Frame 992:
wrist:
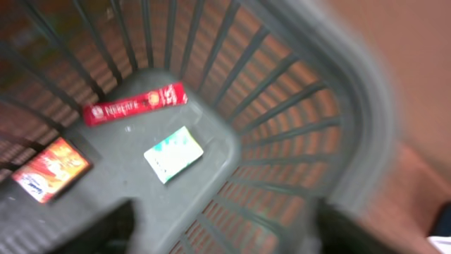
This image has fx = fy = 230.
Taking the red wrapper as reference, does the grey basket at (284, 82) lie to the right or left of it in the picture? Right
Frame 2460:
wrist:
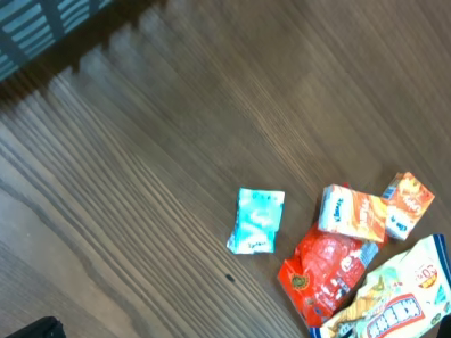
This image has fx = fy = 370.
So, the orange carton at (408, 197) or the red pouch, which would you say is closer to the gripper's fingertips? The red pouch
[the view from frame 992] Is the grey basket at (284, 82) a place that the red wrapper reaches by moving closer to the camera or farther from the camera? Closer
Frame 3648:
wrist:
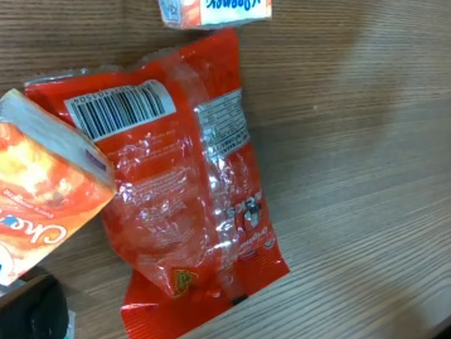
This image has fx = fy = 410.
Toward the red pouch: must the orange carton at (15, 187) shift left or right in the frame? Right
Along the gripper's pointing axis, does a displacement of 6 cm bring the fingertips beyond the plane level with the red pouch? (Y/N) N
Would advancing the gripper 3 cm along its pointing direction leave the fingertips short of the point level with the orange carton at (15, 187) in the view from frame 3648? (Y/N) Y
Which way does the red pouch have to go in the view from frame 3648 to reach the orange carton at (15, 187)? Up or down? Down
